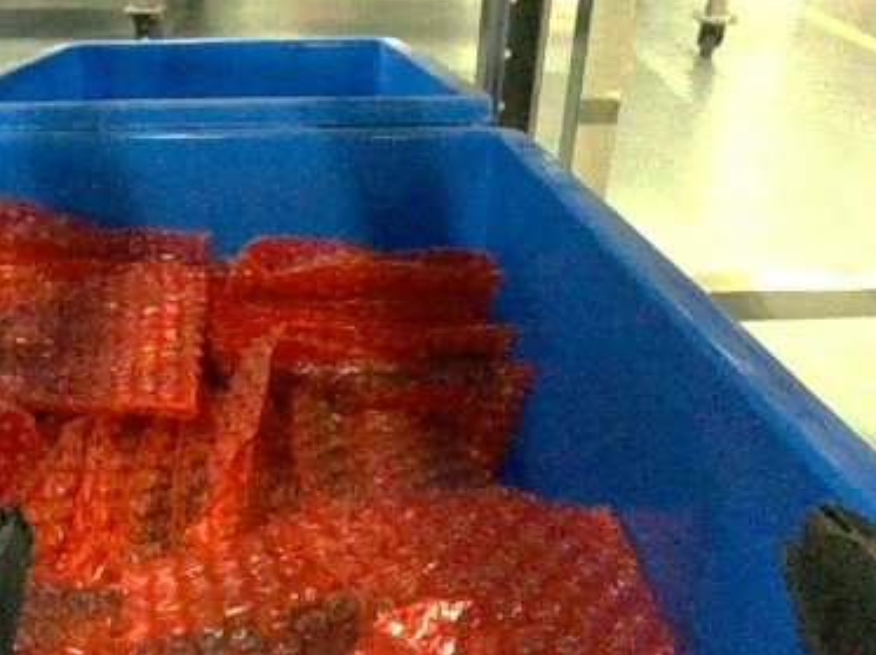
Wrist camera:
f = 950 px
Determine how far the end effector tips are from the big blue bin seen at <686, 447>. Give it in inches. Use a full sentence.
The distance from the fingertips to the big blue bin seen at <686, 447> is 7.8 inches.
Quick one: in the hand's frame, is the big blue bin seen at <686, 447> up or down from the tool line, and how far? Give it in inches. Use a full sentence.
The TCP, moving up or down in the tool frame to center on the big blue bin seen at <686, 447>, needs to go 3.9 inches down.
